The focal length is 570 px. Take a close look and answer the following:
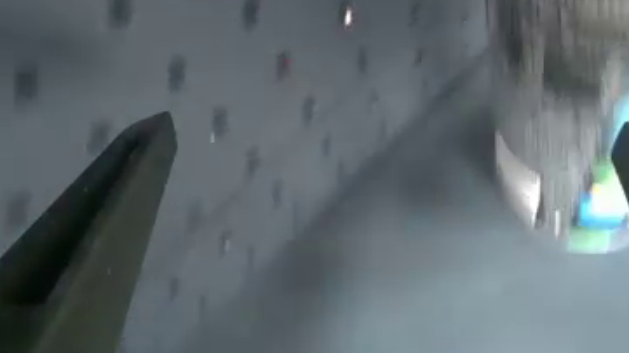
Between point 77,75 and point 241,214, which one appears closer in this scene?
point 77,75

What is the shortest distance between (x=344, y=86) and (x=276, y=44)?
4.2 centimetres

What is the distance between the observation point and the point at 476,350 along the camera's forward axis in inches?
7.83

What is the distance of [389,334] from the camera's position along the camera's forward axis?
0.685 ft

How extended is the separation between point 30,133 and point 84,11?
0.095ft

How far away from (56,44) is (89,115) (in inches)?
0.80

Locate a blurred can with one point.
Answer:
(584, 25)

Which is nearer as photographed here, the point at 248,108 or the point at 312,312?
the point at 248,108

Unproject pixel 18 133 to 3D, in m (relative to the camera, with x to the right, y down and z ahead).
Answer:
(-0.061, -0.009, 0.121)

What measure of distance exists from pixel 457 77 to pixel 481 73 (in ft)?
0.041

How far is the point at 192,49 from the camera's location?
13.9cm

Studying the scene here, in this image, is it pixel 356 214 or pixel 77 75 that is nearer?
pixel 77 75

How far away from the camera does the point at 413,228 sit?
0.224 metres

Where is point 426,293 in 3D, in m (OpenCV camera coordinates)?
(0.042, 0.044, 0.212)

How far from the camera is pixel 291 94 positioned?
0.177 metres

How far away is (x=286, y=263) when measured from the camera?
231 mm

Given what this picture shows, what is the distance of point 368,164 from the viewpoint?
24.1 cm

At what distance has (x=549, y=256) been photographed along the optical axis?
206mm
